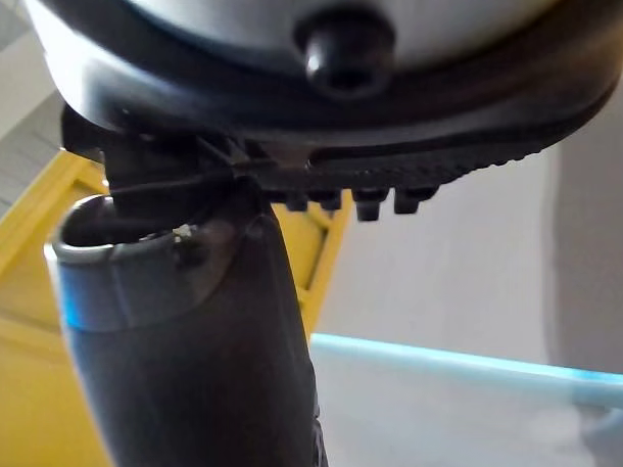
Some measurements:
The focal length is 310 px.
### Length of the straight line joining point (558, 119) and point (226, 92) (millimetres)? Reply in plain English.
Between point (558, 119) and point (226, 92), the distance is 79 mm.

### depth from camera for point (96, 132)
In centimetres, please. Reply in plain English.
The distance between the lens and point (96, 132) is 7.4 cm.

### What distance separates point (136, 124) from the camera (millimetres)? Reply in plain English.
Point (136, 124) has a depth from the camera of 65 mm.

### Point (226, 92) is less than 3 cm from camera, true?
No

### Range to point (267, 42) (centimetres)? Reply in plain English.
Point (267, 42) has a depth from the camera of 6.1 cm.

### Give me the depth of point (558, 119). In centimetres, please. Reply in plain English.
Measured from the camera, point (558, 119) is 7.6 cm away.

